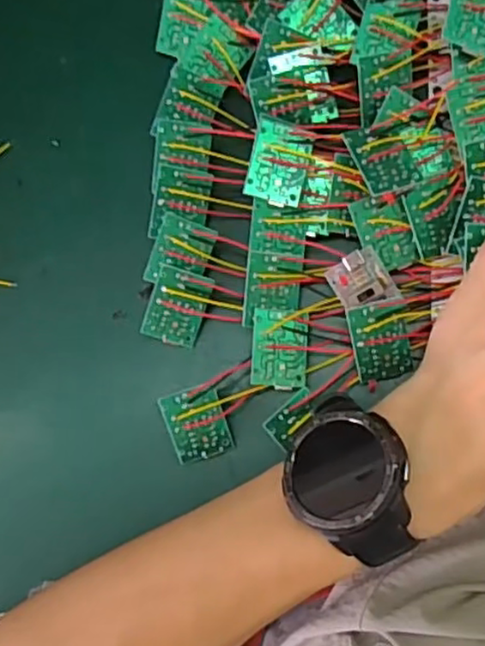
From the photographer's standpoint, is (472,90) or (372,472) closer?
(372,472)

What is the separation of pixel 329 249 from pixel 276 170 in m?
0.044

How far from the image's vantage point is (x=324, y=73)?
1.067ft

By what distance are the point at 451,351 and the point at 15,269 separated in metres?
0.224

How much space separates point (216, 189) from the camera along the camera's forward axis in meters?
0.332

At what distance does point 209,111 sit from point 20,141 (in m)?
0.105

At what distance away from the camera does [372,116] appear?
1.034 ft

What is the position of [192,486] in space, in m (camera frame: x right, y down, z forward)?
(-0.024, 0.078, 0.322)

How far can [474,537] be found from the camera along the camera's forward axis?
0.410m

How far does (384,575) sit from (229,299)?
0.220 meters

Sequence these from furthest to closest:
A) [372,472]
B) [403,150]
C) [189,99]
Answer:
[189,99] → [403,150] → [372,472]

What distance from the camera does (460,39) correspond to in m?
0.297

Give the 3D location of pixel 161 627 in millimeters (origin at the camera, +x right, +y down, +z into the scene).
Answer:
(-31, 119, 262)

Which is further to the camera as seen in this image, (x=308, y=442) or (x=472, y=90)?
(x=472, y=90)

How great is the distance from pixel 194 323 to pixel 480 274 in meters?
0.137

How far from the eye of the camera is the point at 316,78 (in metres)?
0.325

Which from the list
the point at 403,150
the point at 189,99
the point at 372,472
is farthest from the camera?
the point at 189,99

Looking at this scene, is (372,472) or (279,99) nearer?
(372,472)

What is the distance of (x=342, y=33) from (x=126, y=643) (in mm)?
289

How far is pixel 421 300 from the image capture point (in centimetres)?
30.5

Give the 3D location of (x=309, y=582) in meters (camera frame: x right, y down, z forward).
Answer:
(0.026, 0.101, 0.256)

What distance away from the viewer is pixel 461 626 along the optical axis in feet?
1.256

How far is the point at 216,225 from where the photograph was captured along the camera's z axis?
0.341m
